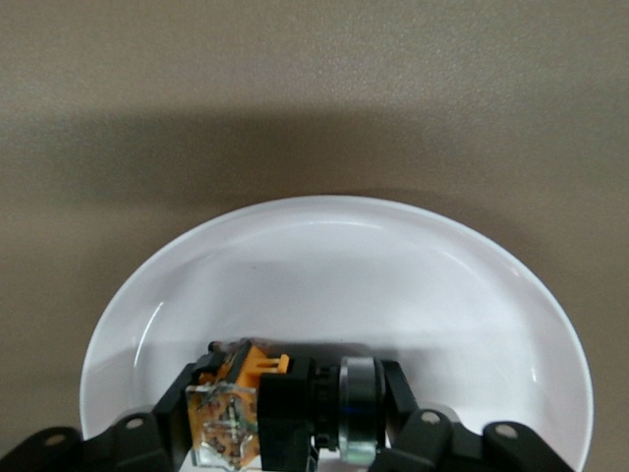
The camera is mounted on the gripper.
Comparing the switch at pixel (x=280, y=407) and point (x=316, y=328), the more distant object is point (x=316, y=328).
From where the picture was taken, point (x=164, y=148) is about 13 centimetres away.
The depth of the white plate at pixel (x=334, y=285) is 14 centimetres.
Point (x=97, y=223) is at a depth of 14 centimetres.
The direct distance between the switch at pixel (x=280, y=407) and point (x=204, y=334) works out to 4 centimetres.
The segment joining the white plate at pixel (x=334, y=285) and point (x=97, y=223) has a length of 9 centimetres.
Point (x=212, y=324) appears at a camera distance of 14 centimetres.
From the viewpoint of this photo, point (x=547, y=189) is 13 centimetres away.
